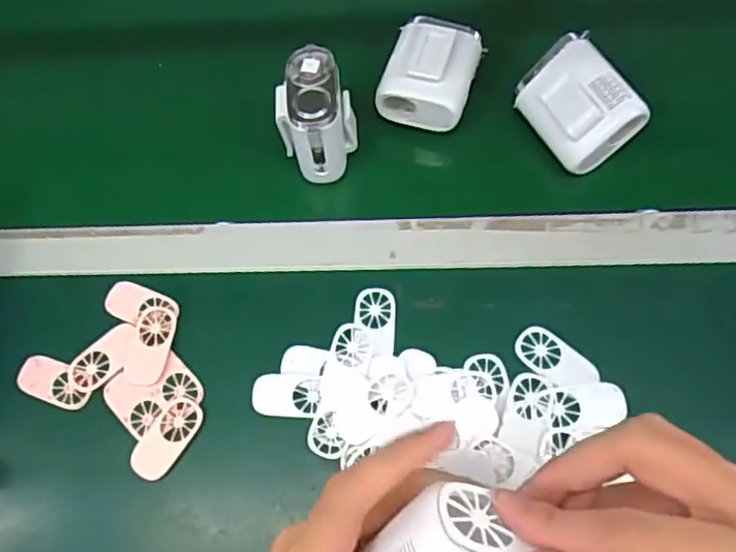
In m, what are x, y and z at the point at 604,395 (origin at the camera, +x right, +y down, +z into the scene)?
(0.155, 0.078, 0.428)

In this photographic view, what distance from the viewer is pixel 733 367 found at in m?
0.441

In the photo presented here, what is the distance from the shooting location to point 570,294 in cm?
46.8

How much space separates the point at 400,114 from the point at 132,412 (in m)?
0.305

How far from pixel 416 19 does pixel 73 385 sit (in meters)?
0.394

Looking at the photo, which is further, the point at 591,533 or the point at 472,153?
the point at 472,153

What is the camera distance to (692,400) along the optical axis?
1.444 ft

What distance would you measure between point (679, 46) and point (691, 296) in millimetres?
601

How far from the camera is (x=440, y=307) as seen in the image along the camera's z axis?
46.9cm

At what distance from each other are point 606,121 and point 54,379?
44.1 cm

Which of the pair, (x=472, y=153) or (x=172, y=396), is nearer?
(x=172, y=396)

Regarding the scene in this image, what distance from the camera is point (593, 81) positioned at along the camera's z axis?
46.9cm

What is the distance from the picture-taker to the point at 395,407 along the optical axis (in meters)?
0.421

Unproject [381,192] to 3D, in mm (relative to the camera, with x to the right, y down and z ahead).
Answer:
(12, -72, 557)

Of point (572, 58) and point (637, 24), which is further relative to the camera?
point (637, 24)

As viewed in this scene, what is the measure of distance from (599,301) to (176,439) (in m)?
0.313

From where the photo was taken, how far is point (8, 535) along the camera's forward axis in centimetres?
42.2

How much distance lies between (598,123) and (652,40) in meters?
0.558

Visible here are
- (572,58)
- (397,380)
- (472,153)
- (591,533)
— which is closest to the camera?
(591,533)

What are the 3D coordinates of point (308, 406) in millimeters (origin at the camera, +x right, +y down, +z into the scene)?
(-41, 90, 436)

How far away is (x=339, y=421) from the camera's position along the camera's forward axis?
42.8 centimetres

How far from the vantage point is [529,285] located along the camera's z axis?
473 mm

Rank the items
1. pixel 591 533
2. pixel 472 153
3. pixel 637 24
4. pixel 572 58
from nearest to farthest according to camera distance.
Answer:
pixel 591 533 < pixel 572 58 < pixel 472 153 < pixel 637 24
